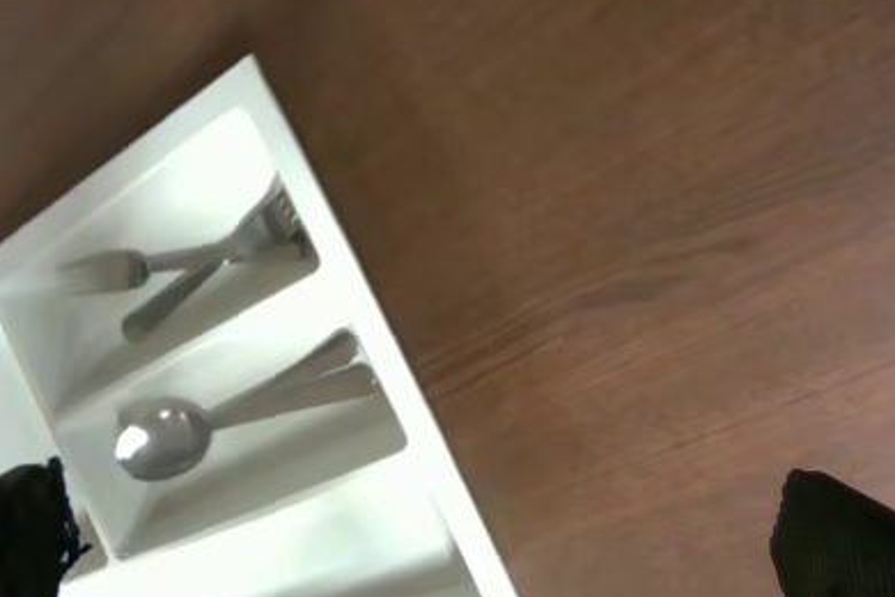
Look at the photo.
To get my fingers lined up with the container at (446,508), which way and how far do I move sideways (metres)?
The left/right gap between the gripper fingers and the container at (446,508) measures 0.014m to the right.
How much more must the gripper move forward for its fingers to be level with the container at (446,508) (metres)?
Along the tool axis, the container at (446,508) sits beyond the tool tip by 0.207m.
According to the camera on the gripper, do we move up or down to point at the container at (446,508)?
In this camera frame, the fingers aim at the container at (446,508) once they move down.
